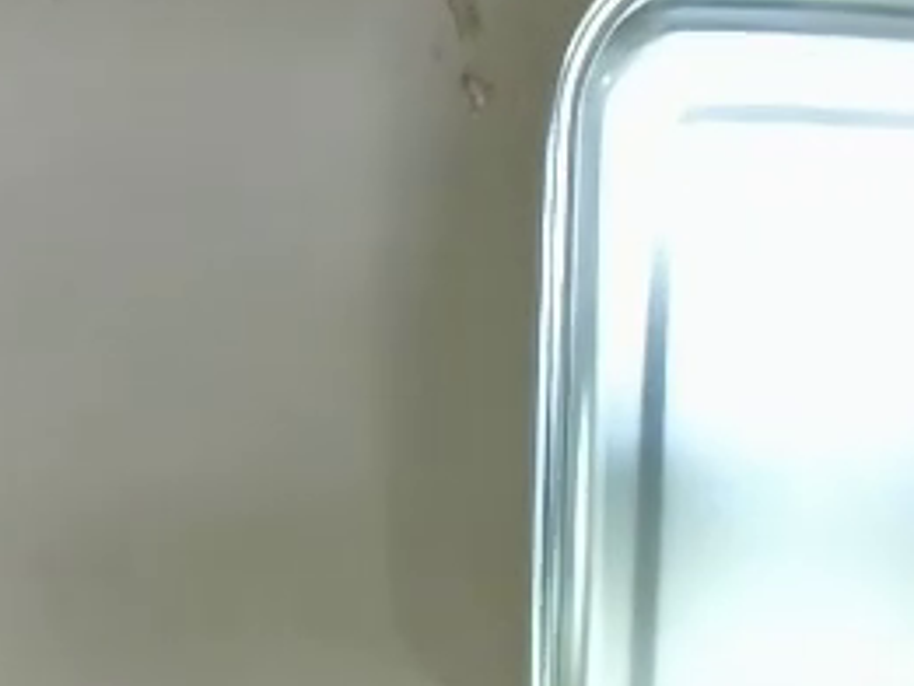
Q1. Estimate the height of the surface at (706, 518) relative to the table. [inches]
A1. It's 0.0in up.

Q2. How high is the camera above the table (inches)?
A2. It's 8.8in up.

